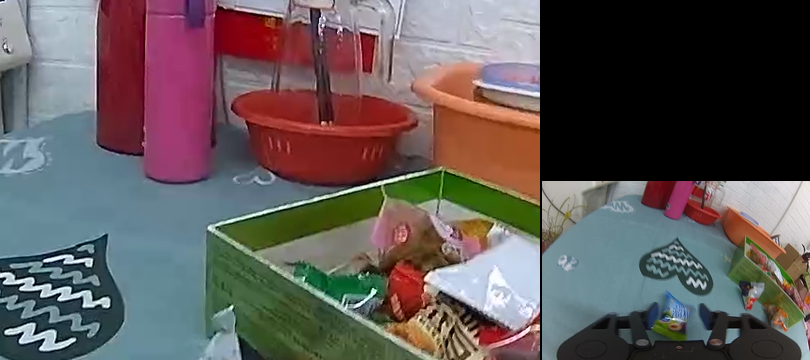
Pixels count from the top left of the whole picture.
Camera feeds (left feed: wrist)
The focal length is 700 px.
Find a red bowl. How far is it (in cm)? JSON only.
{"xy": [320, 132], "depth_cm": 58.3}
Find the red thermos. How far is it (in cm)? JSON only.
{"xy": [123, 30], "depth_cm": 68.1}
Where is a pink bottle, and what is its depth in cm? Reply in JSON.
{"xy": [179, 76], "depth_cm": 59.6}
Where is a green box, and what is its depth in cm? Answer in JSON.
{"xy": [338, 336], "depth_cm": 28.9}
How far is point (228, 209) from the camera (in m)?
0.574
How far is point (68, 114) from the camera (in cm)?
86.8
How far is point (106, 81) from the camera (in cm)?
71.1
